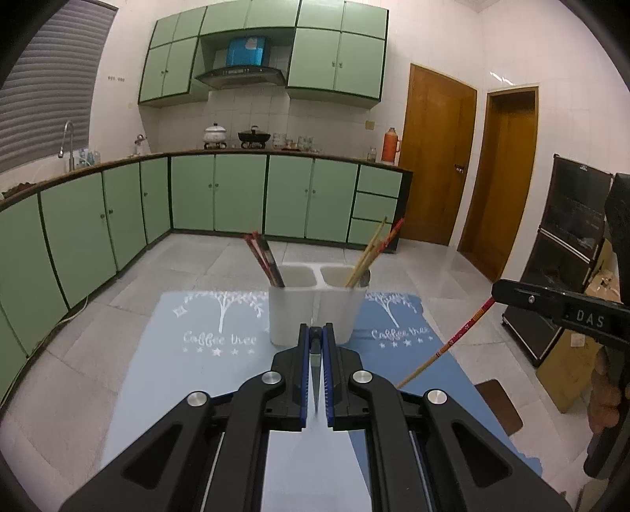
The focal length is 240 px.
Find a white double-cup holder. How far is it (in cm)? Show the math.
Position in the image: (314, 295)
Edge pixels: (269, 304), (360, 304)
Apparent size = 360 - 269 = 91 px
Physical size ≈ 13.9 cm
Depth = focal length * physical size / apparent size = 240 * 13.9 / 91 = 36.7 cm
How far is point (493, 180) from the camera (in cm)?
201.9
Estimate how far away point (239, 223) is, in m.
2.02
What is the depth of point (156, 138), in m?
1.99
